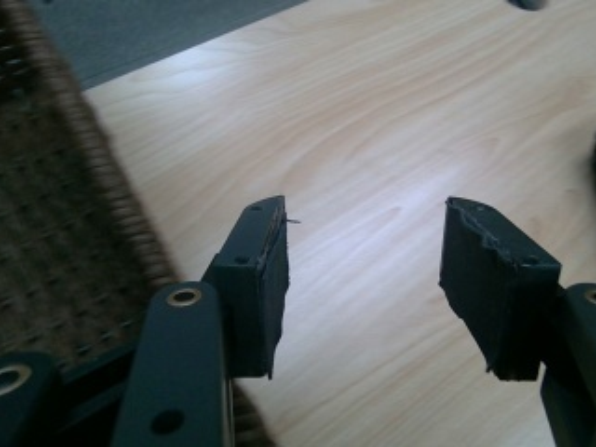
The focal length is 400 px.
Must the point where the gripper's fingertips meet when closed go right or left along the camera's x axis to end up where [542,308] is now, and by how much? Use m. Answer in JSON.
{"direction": "right", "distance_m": 0.026}

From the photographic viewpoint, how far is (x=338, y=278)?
0.776 feet

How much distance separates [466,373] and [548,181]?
150 mm

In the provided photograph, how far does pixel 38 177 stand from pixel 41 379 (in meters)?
0.227

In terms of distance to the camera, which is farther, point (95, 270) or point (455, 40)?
point (455, 40)

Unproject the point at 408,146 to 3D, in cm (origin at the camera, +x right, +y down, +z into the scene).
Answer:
(7.8, -5.4, 27.8)

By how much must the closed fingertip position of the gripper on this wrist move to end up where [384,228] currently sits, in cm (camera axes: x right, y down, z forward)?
(3.7, -0.4, 14.0)

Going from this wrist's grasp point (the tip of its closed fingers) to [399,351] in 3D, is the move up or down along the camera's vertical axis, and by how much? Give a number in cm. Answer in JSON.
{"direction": "down", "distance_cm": 6.5}

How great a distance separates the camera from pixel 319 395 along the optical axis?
210 mm

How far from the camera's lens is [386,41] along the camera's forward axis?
12.57 inches

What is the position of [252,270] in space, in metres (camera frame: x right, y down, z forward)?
(-0.008, 0.009, 0.075)

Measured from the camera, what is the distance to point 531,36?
1.098ft

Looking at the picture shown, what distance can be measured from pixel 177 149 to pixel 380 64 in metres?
0.167

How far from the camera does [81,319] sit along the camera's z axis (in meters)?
0.217

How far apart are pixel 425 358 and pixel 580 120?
228mm

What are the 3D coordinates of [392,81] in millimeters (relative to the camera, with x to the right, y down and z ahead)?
(72, -109, 302)

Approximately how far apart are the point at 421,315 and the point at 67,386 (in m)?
0.199

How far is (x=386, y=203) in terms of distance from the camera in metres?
0.258

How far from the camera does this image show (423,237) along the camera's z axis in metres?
0.250

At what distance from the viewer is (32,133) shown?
257 mm

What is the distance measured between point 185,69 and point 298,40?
0.090 metres

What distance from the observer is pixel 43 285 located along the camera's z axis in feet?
0.729

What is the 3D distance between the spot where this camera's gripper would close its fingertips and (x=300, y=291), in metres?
0.126

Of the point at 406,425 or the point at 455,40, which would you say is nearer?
the point at 406,425
